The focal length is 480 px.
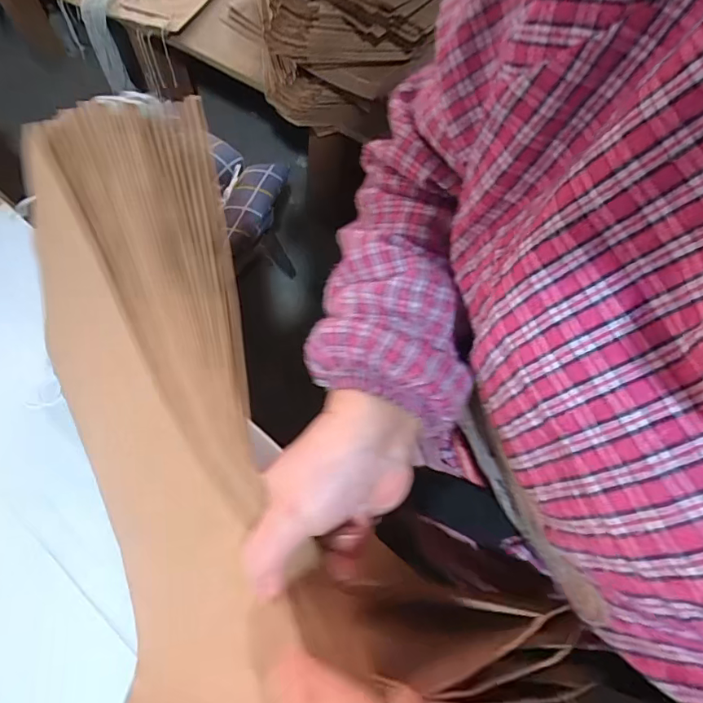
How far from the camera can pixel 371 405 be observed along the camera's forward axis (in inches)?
10.26

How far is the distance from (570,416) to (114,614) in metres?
0.597

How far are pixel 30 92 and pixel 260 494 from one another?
1551 millimetres

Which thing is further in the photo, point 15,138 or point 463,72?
point 15,138

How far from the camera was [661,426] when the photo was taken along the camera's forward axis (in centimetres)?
18.2

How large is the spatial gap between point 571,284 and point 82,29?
144.4 centimetres

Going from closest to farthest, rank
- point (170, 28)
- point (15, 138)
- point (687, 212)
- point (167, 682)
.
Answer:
point (687, 212) < point (167, 682) < point (170, 28) < point (15, 138)

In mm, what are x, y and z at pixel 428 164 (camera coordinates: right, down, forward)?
(43, -112, 279)

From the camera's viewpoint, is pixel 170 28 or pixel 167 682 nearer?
pixel 167 682

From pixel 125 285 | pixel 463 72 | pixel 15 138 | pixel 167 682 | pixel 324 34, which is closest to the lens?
pixel 463 72

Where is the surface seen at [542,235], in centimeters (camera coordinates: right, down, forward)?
(7.1, -4.6, 19.1)

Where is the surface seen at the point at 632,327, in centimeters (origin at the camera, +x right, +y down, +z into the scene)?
(9.7, -1.1, 18.6)

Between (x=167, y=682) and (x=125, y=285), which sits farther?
(x=167, y=682)

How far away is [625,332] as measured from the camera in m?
0.187

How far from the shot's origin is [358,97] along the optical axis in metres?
0.910

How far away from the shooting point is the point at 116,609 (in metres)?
0.574

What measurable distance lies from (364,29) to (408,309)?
73.8 cm

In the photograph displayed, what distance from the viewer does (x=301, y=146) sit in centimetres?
155.2

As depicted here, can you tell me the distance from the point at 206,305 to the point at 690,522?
0.268 metres

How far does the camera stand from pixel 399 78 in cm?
89.5

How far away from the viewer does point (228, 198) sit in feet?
3.109

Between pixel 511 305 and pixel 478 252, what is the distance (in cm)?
5.3

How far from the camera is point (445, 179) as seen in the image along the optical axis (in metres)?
0.280
